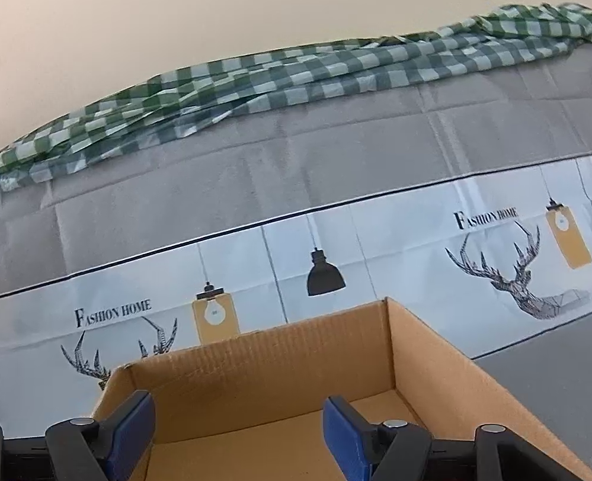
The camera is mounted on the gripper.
1. Compute the depth of the point at (188,263) in camera coordinates. I need it in cm. No need to be exact.
The z-distance from the camera to the point at (188,263) is 64 centimetres.
2. Compared with the point at (223,157), is the point at (396,321) closer to the camera? Write 1 for yes and 0 for no.
1
3. Would you say the point at (16,423) is behind the point at (498,250), depth-wise, from the camera's view? Write 1 for yes and 0 for no.
0
4. If you measured straight from the point at (396,321) to the point at (16,423) with a ruler, what would you get in cm? No need to be exact.
The direct distance between the point at (396,321) and the point at (16,423) works out to 57 centimetres.
